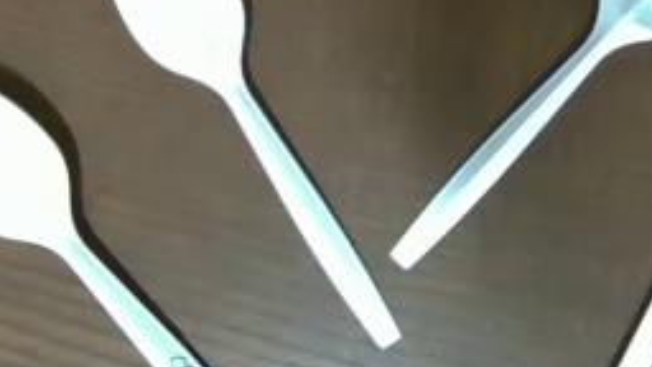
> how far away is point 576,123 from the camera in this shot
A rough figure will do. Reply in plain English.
From where the picture was taken, point 576,123 is about 11 inches away.
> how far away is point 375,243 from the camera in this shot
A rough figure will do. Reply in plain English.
From where the picture was taken, point 375,243 is about 11 inches away.
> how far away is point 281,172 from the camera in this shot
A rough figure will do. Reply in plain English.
From where the picture was taken, point 281,172 is about 11 inches away.
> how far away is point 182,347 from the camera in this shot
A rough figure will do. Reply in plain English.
From where the picture was taken, point 182,347 is about 11 inches away.
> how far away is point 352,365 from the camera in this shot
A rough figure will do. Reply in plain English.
From where the picture was taken, point 352,365 is about 11 inches away.
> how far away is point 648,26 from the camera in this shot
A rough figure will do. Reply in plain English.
From where the picture was taken, point 648,26 is about 10 inches away.
